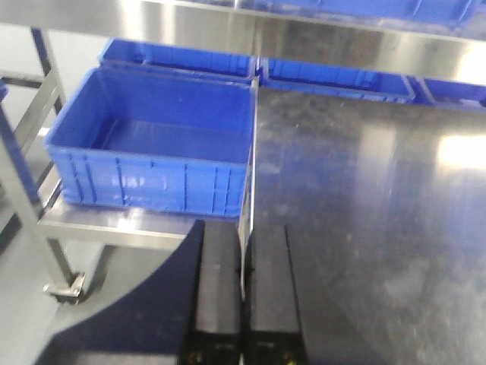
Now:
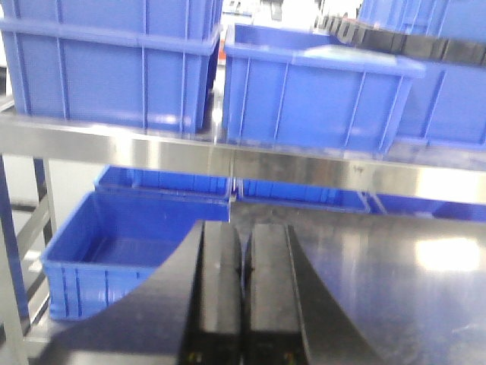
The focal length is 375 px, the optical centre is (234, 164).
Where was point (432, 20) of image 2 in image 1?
out of view
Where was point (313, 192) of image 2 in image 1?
[347, 74]
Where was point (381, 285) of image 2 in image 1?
[444, 199]
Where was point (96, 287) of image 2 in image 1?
[109, 174]
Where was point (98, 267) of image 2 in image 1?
[108, 154]
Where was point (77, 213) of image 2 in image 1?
[81, 93]
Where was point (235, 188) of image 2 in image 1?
[259, 69]
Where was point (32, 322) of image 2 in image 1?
[45, 206]
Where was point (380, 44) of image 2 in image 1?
out of view
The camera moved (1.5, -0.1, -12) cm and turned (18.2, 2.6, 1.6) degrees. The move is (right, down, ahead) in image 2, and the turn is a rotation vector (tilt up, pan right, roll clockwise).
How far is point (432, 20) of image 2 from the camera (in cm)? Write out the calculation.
In image 1: out of view, so can't triangulate
Estimated depth ≈ 80.7 cm
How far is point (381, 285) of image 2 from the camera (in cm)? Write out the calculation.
In image 1: (444, 199)
Lens distortion: small
Corrected for the turn = (444, 199) rotated by (-18.2, -2.6, -1.6) degrees = (441, 318)
Disparity in x = 441 - 381 = 60 px
Pixels from centre = 441 - 234 = 207 px
Depth = (focal length * move right - pixels from centre * move ahead) / disparity = (375 * 1.5 - 207 * (-12)) / 60 = (562.5 - (-2484)) / 60 = 3046.5 / 60 = 50.8 cm
